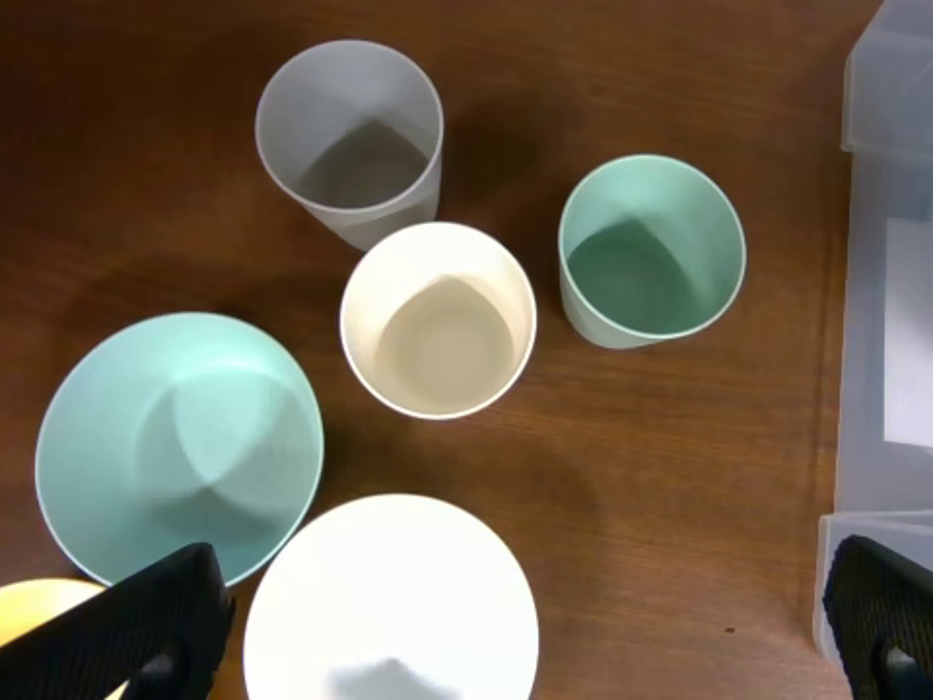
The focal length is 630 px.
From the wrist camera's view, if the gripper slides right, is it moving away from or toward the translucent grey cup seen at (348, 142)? away from
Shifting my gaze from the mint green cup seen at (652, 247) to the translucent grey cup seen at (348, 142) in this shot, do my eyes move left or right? left
